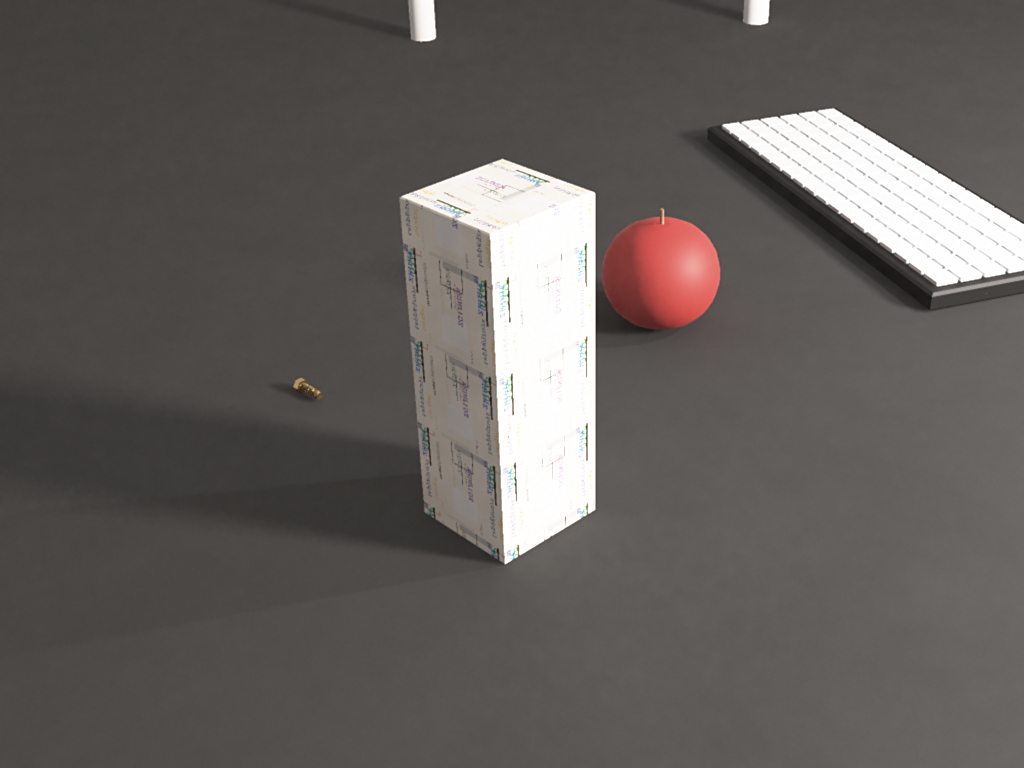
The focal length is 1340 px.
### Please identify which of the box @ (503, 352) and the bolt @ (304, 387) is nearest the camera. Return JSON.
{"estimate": "box"}

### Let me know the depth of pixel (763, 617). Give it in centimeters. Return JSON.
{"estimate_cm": 65.1}

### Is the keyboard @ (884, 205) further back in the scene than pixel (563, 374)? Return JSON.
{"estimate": true}

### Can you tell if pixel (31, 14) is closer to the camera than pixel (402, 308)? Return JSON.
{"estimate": false}

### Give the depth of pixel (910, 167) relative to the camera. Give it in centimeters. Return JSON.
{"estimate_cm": 109.7}

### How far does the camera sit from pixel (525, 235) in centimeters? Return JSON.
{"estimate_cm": 61.4}

